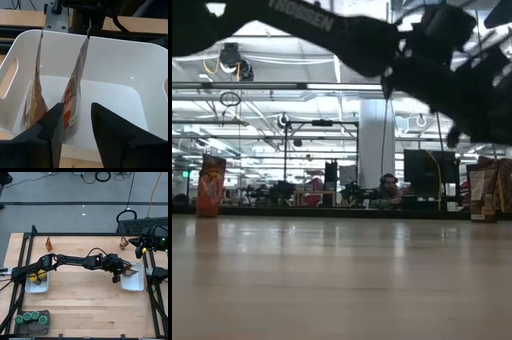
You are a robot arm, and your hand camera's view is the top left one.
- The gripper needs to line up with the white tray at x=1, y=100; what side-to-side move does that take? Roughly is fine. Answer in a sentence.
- My estimate is 3 inches to the left.
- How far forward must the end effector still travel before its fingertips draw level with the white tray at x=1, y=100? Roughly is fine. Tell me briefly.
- The white tray at x=1, y=100: 2 inches.
